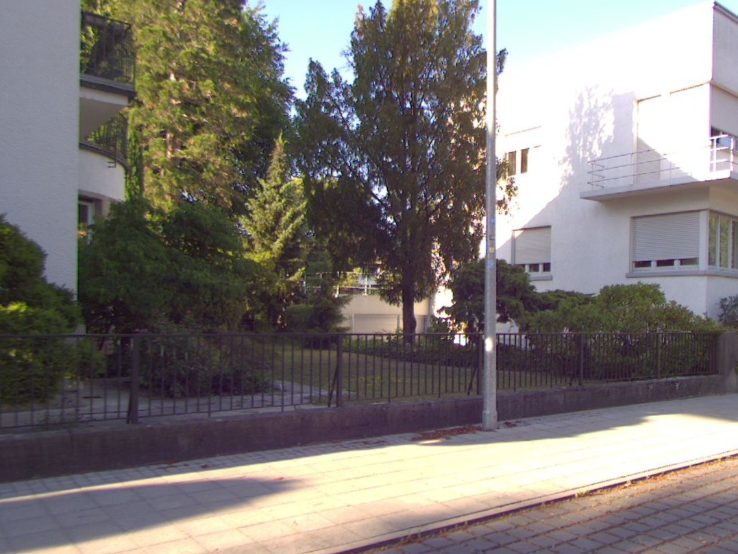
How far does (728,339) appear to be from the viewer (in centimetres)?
1209

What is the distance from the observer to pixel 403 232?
1802 cm

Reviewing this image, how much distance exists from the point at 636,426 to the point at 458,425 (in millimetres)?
2280

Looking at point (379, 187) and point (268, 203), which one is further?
point (268, 203)

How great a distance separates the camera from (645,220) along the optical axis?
19.3 metres

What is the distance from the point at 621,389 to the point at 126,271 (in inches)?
297

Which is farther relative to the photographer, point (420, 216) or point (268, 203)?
point (268, 203)

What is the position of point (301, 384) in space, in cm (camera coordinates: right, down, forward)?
(-108, 169, 1106)

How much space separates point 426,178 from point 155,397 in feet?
26.7

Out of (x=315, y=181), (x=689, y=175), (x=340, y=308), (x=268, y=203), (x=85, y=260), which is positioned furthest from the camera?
(x=268, y=203)

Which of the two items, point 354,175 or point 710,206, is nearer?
point 354,175

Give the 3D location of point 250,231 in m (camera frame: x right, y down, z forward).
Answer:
(-4.27, -1.57, 25.31)

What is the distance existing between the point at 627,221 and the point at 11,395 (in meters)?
17.7

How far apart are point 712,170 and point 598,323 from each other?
7.07 meters

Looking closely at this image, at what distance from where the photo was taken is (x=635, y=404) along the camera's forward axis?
9.94 meters

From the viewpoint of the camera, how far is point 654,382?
10.6 meters

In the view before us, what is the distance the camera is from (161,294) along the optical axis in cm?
1075

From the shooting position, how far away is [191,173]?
3219 centimetres

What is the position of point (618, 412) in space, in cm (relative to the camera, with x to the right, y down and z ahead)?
(346, 180, 912)

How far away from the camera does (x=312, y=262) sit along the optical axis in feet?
68.8

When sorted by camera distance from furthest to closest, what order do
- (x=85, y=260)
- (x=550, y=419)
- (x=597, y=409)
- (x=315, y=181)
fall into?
(x=315, y=181) > (x=85, y=260) > (x=597, y=409) > (x=550, y=419)

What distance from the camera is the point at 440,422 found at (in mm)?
7861

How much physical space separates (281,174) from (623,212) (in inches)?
498
